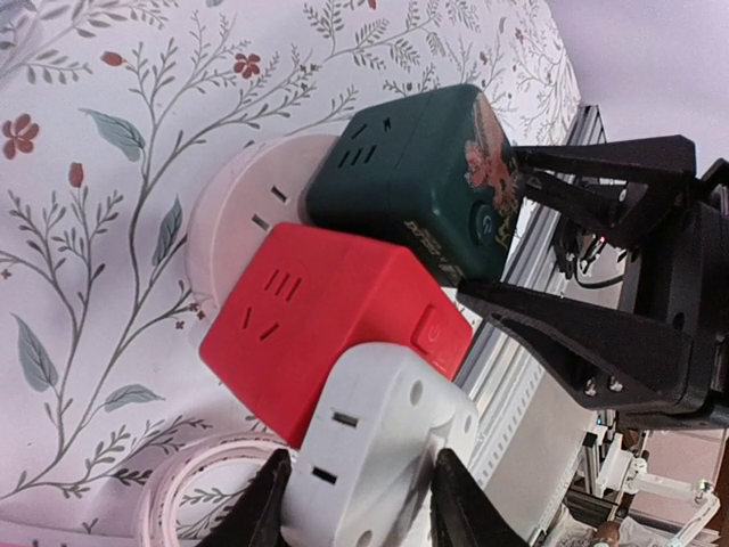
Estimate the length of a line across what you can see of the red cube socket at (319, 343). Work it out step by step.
True size ~ 6.1 cm
Edges: (248, 410), (412, 256)
Apparent size = sqrt((412 - 248)**2 + (410 - 256)**2) = 225 px
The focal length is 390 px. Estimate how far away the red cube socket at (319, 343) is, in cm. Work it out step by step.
Depth = focal length * true size / apparent size = 390 * 6.1 / 225 = 10.6 cm
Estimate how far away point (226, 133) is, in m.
0.157
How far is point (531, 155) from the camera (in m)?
0.135
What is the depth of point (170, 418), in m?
0.149
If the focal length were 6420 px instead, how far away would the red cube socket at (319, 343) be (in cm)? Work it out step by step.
Depth = focal length * true size / apparent size = 6420 * 6.1 / 225 = 174.1 cm
